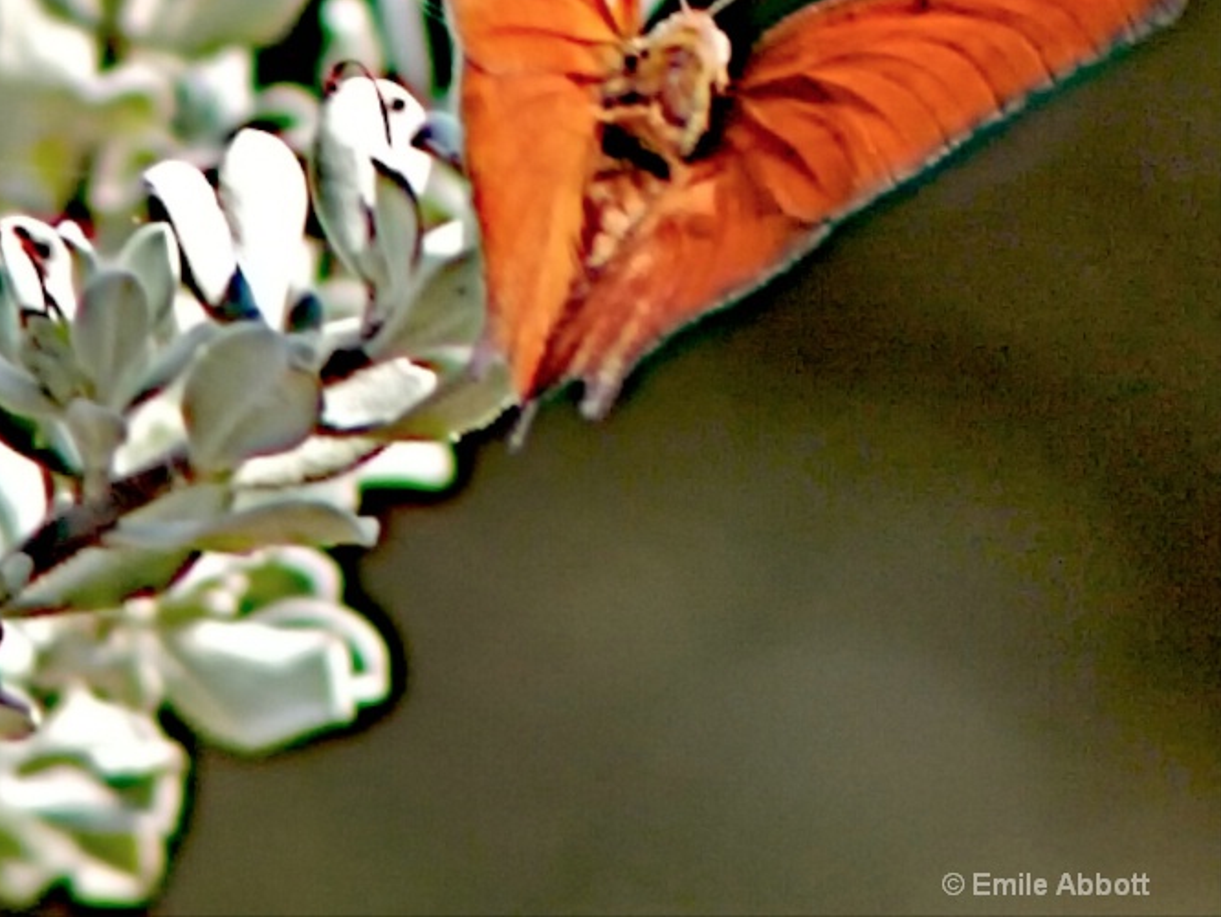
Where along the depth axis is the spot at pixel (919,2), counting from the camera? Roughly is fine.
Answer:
About 23 cm from the camera.
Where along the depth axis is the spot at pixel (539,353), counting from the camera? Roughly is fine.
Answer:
22 cm.
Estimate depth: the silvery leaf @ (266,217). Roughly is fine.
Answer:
22 cm from the camera.
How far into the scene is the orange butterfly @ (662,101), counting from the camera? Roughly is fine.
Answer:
24 cm or so.
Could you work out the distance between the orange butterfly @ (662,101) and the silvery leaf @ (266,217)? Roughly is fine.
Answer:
Somewhere around 3 cm.
